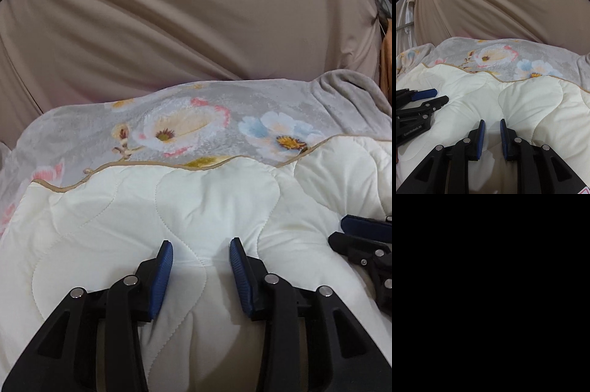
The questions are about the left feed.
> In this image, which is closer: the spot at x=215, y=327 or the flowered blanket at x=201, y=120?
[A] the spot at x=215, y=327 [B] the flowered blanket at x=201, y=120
A
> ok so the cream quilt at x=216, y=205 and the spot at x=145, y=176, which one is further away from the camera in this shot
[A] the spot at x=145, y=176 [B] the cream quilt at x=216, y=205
A
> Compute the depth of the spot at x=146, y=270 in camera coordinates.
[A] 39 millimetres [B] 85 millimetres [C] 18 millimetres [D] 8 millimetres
B
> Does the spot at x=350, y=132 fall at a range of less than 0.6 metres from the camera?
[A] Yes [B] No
A
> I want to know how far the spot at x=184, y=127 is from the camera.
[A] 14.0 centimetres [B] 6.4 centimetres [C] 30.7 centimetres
C
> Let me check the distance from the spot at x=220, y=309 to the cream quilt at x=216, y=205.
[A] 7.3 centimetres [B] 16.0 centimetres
A
